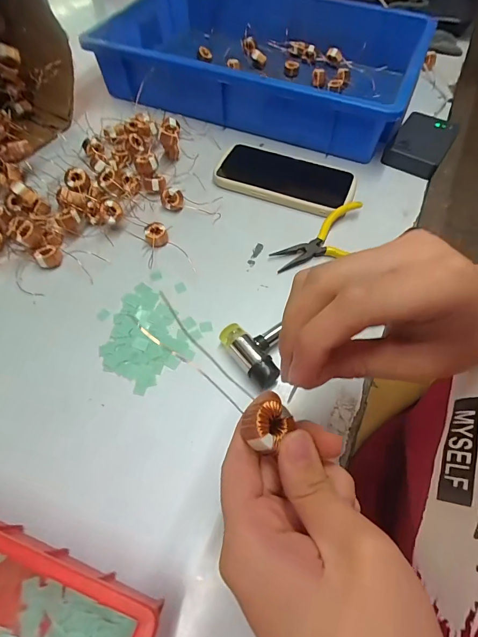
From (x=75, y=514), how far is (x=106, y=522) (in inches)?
0.87

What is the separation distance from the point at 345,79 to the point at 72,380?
1.858 feet

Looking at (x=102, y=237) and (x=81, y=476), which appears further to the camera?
(x=102, y=237)

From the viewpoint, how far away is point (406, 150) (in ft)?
1.45

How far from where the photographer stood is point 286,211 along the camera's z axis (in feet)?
1.34

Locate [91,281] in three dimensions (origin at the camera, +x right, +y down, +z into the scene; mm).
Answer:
(-148, -37, 350)

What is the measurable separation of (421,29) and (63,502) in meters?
0.74

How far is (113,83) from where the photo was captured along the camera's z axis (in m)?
0.47

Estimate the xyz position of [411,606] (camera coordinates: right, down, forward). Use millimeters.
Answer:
(56, 94, 113)

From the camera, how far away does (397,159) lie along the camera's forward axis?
0.44 meters

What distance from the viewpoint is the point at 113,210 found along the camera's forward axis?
1.191 ft

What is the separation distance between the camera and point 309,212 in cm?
40.7

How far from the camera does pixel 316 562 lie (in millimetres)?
125

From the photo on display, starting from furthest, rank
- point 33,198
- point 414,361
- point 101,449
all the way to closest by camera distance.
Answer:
point 33,198 > point 101,449 > point 414,361

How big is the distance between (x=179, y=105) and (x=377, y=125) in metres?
0.26

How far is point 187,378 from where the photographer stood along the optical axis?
302 millimetres

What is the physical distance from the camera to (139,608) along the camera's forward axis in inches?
6.77

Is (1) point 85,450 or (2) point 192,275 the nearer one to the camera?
(1) point 85,450

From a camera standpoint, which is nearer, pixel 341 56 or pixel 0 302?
pixel 0 302

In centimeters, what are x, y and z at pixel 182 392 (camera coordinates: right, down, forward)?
(-4.8, 6.3, 29.7)

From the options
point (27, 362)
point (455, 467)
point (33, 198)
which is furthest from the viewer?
point (33, 198)

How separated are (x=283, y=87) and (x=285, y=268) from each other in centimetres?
22.0

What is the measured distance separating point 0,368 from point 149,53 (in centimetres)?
40.9
